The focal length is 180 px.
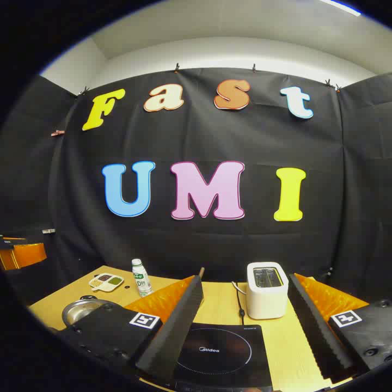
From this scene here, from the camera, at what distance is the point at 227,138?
2.848 feet

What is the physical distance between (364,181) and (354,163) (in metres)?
0.15

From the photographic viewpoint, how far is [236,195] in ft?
2.83

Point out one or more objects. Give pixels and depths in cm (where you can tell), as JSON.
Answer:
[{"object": "pot", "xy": [81, 310]}, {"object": "cooktop", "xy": [222, 351]}, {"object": "dark cable", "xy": [241, 311]}, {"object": "white toaster", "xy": [267, 290], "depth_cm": 40.3}]

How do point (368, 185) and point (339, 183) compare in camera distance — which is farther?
point (339, 183)

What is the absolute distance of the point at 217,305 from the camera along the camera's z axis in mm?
555

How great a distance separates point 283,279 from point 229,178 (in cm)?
59.4

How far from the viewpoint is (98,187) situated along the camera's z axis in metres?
0.91

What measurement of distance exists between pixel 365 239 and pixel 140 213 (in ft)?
4.06

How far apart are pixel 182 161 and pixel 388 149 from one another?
1.11m

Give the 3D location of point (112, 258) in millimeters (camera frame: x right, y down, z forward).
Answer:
(-542, 416, 926)

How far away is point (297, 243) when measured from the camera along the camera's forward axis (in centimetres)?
80.8

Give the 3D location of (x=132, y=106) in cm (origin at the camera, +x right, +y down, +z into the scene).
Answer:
(-45.9, -63.8, 94.0)

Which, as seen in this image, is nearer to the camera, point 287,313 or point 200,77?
point 287,313

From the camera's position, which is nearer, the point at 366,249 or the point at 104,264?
the point at 366,249

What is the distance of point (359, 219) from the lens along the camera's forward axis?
616mm

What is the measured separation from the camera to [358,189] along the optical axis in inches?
25.33

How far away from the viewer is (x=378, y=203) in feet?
1.64
